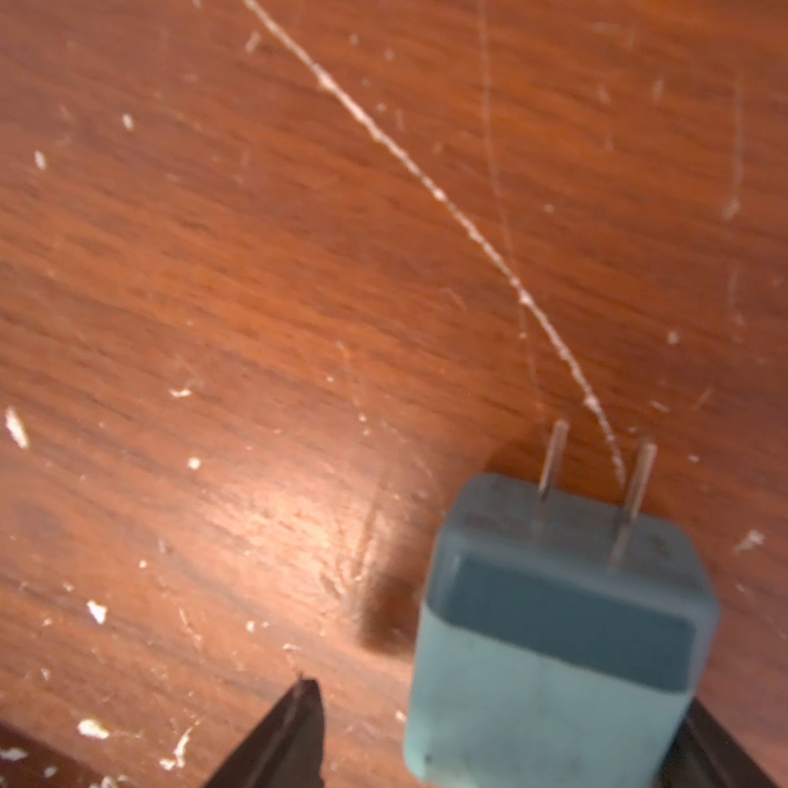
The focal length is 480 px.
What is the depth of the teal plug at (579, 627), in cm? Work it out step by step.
True span ≈ 4.1 cm
Edges: (429, 579), (703, 667)
Apparent span = √((703 − 429)² + (667 − 579)²) = 288 px
Depth = focal length × true span / apparent span = 480 × 4.1 / 288 = 6.8 cm
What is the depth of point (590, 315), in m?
0.083
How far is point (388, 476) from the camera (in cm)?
9.8
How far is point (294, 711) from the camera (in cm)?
8.9
